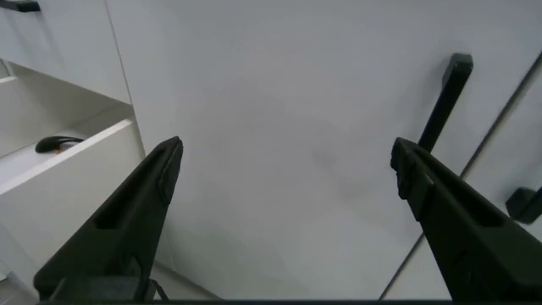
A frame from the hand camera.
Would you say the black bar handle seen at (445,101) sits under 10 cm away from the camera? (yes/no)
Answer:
no
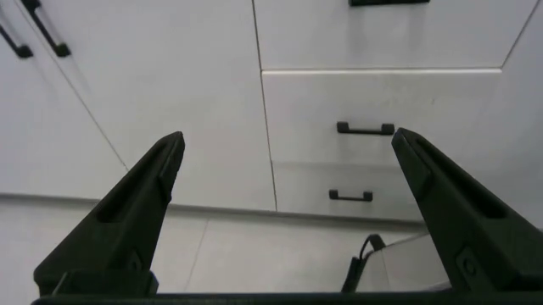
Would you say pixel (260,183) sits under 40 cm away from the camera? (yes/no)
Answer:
no
